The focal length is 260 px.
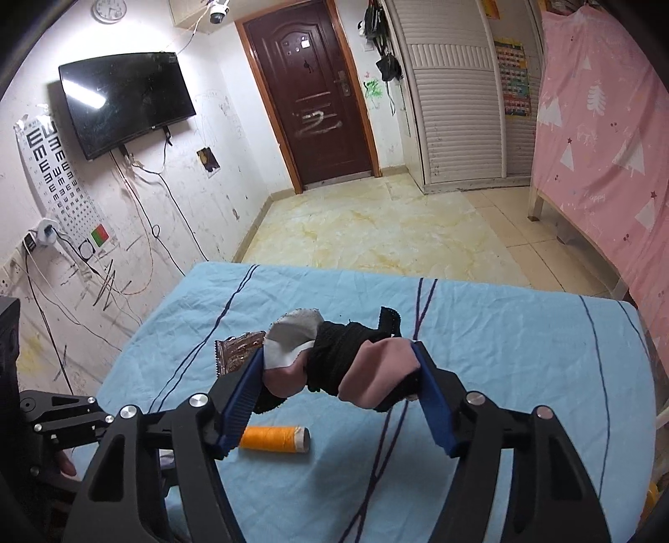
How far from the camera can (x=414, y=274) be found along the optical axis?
130.0cm

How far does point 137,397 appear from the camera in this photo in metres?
0.19

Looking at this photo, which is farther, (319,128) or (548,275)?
(319,128)

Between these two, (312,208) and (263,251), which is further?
(312,208)

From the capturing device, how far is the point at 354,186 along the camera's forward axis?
2.34 m

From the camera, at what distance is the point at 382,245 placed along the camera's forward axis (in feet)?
5.10

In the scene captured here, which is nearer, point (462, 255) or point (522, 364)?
point (522, 364)

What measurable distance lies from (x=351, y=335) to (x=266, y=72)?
8.535ft

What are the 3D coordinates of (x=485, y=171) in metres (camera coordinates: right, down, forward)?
(1.232, -0.937, 1.712)

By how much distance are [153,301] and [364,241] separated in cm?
127.2

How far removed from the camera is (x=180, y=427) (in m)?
0.06

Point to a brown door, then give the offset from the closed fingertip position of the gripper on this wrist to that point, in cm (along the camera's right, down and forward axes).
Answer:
[309,96], offset (-24.5, -177.6, 176.4)

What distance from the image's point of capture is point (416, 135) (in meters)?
1.60

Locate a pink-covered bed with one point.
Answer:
(605,167)

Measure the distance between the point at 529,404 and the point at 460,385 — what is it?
0.10 metres

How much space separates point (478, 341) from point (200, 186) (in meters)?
1.73

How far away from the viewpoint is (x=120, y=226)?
0.81 meters

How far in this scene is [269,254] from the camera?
5.920 feet

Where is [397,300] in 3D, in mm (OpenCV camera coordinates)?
(53, 14, 217)
